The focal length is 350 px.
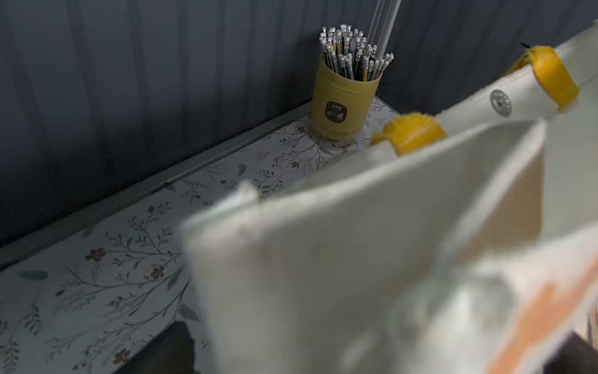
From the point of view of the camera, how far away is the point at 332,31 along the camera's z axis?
22.37 inches

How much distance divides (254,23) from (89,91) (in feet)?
0.756

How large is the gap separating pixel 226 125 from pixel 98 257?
0.841 ft

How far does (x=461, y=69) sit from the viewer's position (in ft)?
2.265

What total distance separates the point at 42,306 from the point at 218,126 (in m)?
0.305

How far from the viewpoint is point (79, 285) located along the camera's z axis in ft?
1.534

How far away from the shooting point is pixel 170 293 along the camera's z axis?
1.560 feet

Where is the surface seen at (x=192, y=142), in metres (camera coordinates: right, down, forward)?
(-0.163, -0.072, 0.606)

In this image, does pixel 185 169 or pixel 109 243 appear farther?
pixel 185 169

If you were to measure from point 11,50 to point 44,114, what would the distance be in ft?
0.244

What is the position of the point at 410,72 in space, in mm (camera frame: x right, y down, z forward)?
(269, -256, 786)

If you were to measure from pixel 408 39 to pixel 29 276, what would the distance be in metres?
0.734

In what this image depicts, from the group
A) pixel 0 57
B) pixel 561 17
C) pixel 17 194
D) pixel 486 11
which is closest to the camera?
pixel 0 57

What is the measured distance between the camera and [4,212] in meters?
0.472

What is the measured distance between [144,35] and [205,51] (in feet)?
0.291

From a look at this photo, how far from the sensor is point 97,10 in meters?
0.383

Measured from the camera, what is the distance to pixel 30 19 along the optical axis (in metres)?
0.355

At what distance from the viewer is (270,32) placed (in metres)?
0.569

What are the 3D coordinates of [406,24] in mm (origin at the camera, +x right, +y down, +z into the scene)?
(246, -347, 738)

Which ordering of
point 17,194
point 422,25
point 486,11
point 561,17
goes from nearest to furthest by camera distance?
point 17,194
point 561,17
point 486,11
point 422,25

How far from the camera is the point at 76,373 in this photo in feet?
1.374

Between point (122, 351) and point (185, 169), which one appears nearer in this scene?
point (122, 351)

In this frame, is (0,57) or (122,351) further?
(122,351)
